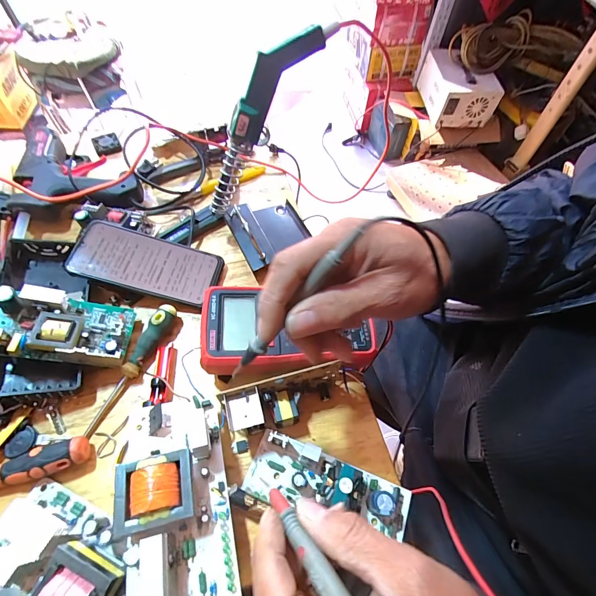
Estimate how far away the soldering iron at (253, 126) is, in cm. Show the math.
Edge pixels: (320, 24), (210, 206)
True size parallel to the image plane ≈ 23.0 cm
Apparent size = √((320 − 210)² + (206 − 24)²) = 213 px
Focal length ≈ 330 px
Distance = focal length × true size ÷ apparent size = 330 × 23.0 ÷ 213 = 35.6 cm
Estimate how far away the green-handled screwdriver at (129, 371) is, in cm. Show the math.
Edge pixels: (167, 304), (89, 439)
True size parallel to the image plane ≈ 16.4 cm
Apparent size = √((167 − 89)² + (439 − 304)²) = 156 px
Distance = focal length × true size ÷ apparent size = 330 × 16.4 ÷ 156 = 34.7 cm
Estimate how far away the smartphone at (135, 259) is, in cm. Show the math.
Edge pixels: (78, 240), (219, 283)
True size parallel to the image plane ≈ 17.9 cm
Apparent size = √((219 − 78)² + (283 − 240)²) = 147 px
Distance = focal length × true size ÷ apparent size = 330 × 17.9 ÷ 147 = 40.2 cm
